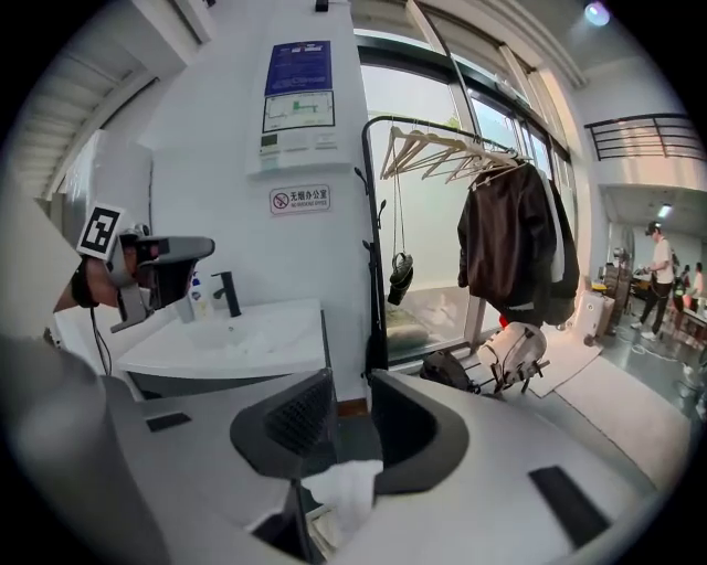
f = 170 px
Question: What's the distance to the point at <295, 242> from the camera position? Answer in inches.
Answer: approximately 25.8 inches

Question: Estimate the camera's range to the point at <404, 369>. Answer in inches.
Answer: approximately 47.3 inches

Question: I'd like the distance from the camera to the point at <430, 289>. Answer in inches.
Answer: approximately 47.5 inches

Question: What is the distance between the camera and the point at <436, 219>? Answer in inches.
Answer: approximately 36.9 inches

